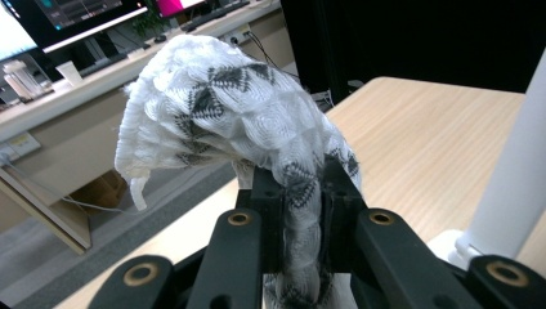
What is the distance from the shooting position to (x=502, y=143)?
384 mm

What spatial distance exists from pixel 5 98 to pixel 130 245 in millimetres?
975

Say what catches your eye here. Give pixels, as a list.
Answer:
- cloth (225,116)

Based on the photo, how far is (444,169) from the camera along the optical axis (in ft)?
1.249

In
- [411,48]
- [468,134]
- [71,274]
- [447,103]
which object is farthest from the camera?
[71,274]

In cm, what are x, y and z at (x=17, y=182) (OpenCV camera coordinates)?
(-108.4, 11.5, 117.5)

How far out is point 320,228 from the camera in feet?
0.267

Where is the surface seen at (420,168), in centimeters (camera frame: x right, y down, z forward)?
(21.0, 1.8, 39.5)

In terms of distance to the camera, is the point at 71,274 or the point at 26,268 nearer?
the point at 71,274

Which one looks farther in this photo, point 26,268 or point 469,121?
point 26,268

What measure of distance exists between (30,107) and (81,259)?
2.572 feet

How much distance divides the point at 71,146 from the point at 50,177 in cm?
17.1

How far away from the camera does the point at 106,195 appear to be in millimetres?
1703

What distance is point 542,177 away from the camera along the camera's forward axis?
188mm

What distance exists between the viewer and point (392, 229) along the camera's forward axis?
0.214 ft

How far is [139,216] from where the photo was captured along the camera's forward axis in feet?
5.166

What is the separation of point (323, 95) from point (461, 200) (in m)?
1.464

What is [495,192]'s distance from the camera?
21.6 centimetres
